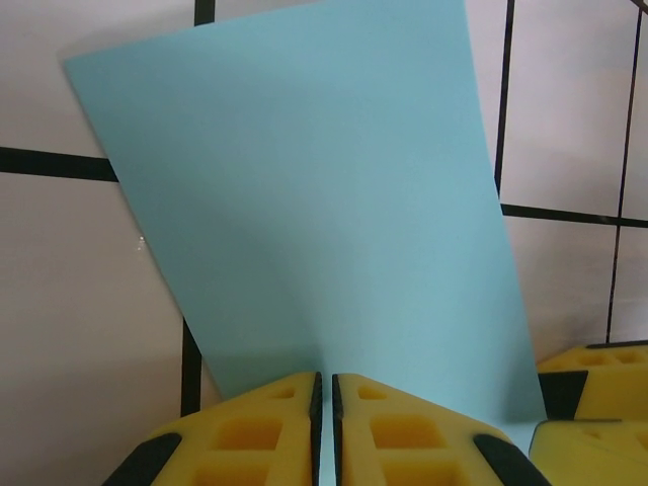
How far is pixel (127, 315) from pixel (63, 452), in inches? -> about 1.0 in
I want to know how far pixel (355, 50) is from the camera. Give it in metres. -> about 0.099 m
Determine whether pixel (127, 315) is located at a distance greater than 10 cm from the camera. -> no
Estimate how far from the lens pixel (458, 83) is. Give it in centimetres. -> about 12.0 cm
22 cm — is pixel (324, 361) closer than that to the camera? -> yes
